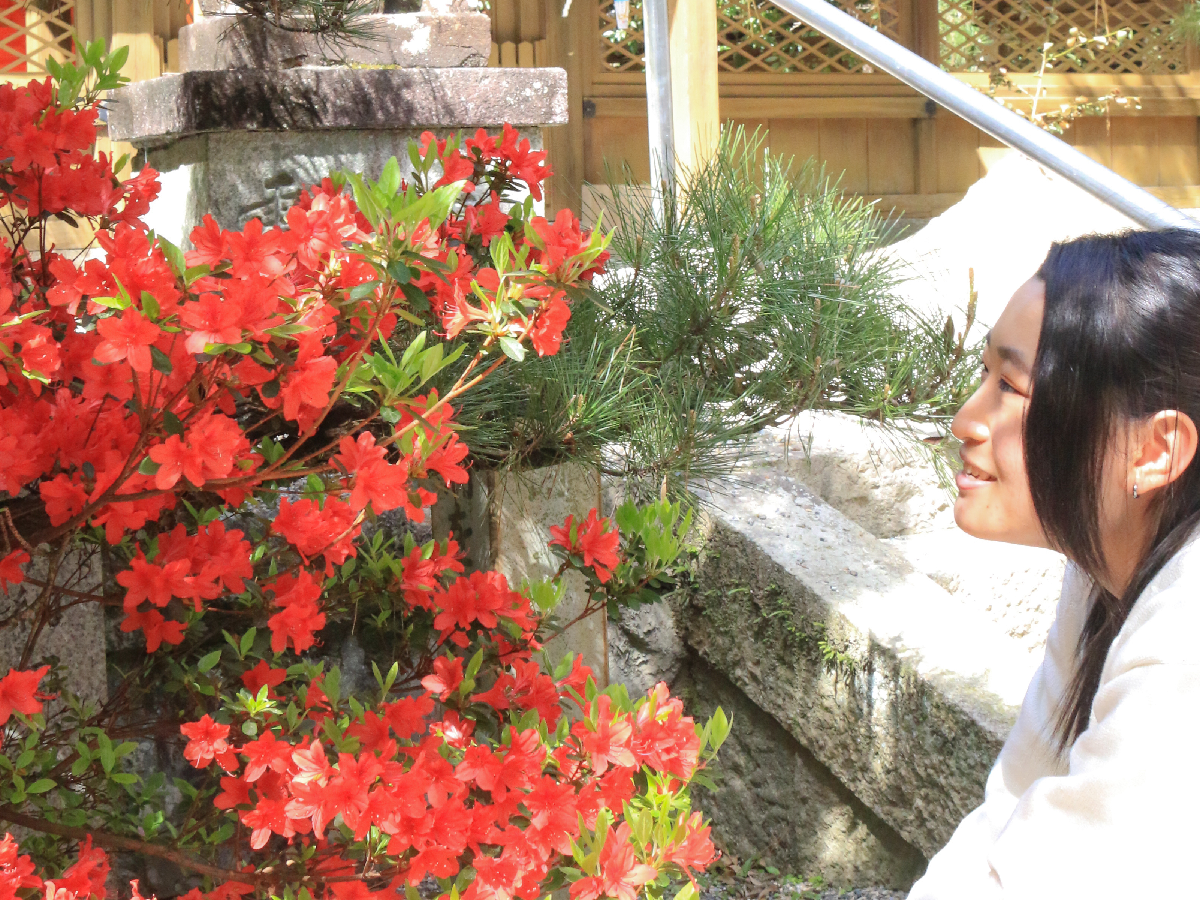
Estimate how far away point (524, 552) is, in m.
2.125
